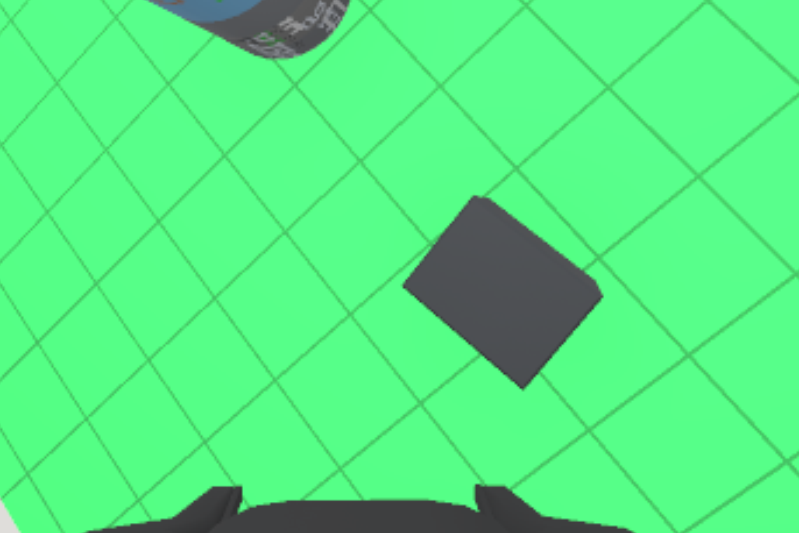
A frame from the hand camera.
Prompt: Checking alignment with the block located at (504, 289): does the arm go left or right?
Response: Hmm, right.

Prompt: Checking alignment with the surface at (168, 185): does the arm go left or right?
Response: Hmm, left.

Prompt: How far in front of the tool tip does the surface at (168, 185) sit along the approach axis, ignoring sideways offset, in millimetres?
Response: 70 millimetres in the pointing direction.

